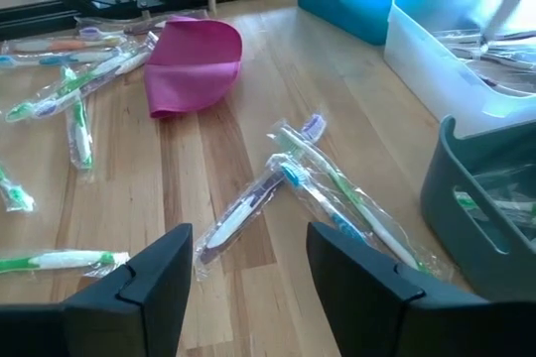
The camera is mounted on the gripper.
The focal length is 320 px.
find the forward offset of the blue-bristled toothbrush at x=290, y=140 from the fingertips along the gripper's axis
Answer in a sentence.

To be level with the blue-bristled toothbrush at x=290, y=140, the gripper must still advance 20.7 centimetres.

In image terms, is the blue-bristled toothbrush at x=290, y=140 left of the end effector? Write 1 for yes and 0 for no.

0

